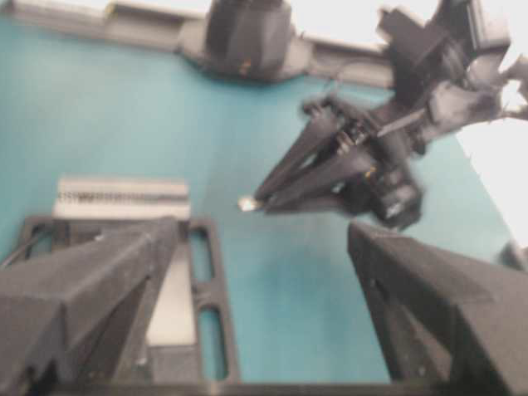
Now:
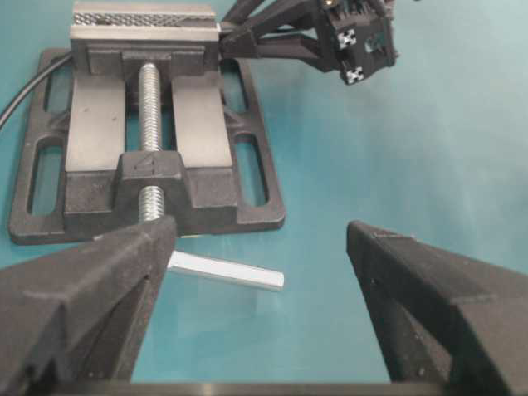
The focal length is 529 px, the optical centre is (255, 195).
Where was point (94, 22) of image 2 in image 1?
[77, 199]
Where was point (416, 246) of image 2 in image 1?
on the gripper
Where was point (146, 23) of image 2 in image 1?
[125, 200]
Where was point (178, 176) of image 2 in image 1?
[143, 361]
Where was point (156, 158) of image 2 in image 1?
hidden
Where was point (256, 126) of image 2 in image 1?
[220, 295]
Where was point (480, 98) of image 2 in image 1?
hidden
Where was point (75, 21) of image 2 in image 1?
[59, 198]
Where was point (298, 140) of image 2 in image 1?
[258, 310]
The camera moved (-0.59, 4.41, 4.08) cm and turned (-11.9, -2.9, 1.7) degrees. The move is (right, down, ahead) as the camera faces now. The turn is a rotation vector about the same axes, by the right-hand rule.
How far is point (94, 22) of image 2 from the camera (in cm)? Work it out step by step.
Same point in image 1: (77, 199)
Lens distortion: small
With the camera's turn undone = (77, 199) rotated by (11.9, 2.9, -1.7) degrees = (102, 93)
Parallax in y = 93 - 22 = 71 px
Pixels from centre = 93 - 195 = -102 px
Depth = (focal length * move down - pixels from centre * move ahead) / parallax = (529 * 4.41 - (-102) * 4.08) / 71 = (2332.89 - (-416.16)) / 71 = 2749.05 / 71 = 38.7 cm
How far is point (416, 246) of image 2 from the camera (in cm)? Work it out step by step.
Same point in image 1: it moves with the camera, so can't triangulate
Estimated depth ~ 13.0 cm
